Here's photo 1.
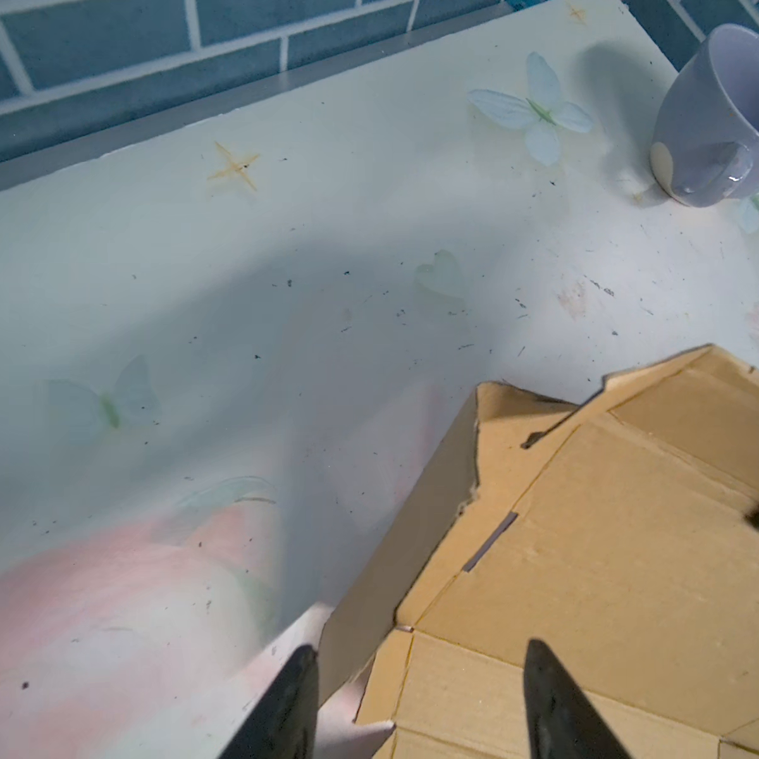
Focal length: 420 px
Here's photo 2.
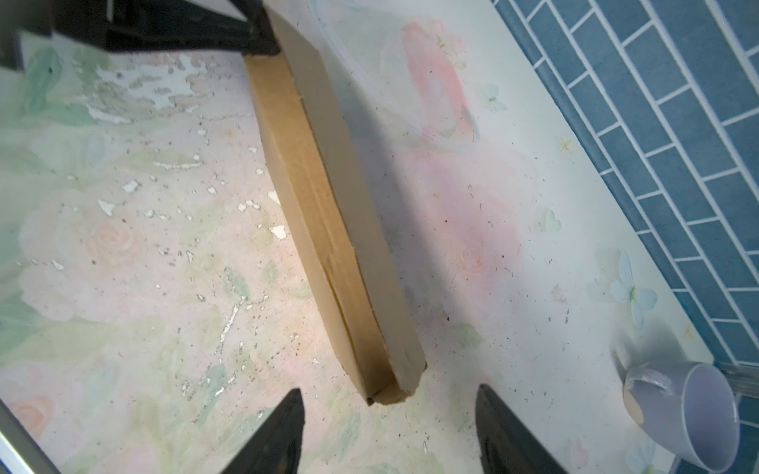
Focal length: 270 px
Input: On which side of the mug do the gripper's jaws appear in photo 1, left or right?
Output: left
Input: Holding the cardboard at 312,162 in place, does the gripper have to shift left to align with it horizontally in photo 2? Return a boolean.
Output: true
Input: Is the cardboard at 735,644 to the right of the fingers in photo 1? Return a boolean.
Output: true
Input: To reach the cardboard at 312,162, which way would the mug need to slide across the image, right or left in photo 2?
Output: left
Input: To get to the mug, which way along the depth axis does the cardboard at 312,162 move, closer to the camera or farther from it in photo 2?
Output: farther
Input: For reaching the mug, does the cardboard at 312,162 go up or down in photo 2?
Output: down
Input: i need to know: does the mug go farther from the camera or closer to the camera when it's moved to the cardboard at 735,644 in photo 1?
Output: closer
